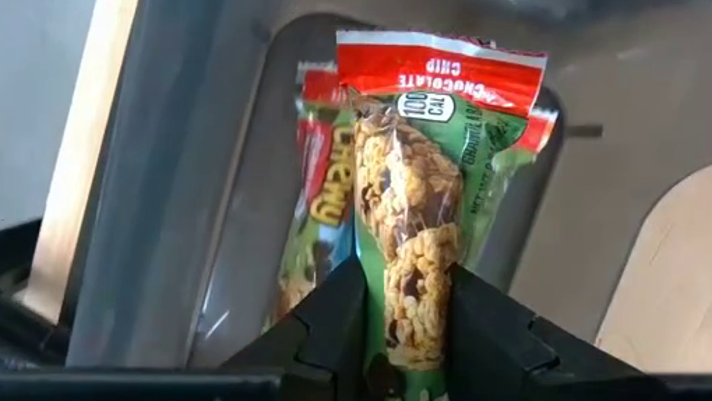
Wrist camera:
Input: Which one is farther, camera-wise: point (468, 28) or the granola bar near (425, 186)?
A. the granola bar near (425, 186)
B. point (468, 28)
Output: B
